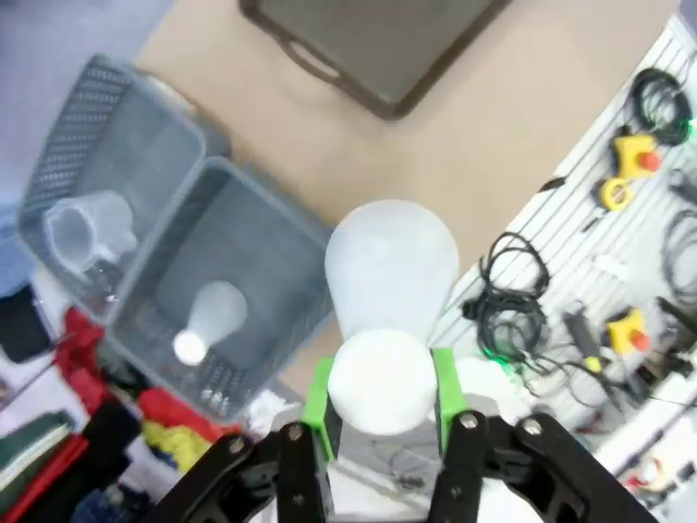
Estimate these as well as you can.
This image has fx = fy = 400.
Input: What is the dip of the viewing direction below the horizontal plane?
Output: 72 degrees.
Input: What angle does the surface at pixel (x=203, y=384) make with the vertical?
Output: 5 degrees.
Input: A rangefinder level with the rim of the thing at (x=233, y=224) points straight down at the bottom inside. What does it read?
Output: 12 centimeters.
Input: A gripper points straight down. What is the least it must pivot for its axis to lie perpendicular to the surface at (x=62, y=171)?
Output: 86 degrees.
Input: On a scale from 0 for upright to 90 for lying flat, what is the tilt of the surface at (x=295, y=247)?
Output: 88 degrees.
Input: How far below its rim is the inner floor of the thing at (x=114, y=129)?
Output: 12 centimeters.
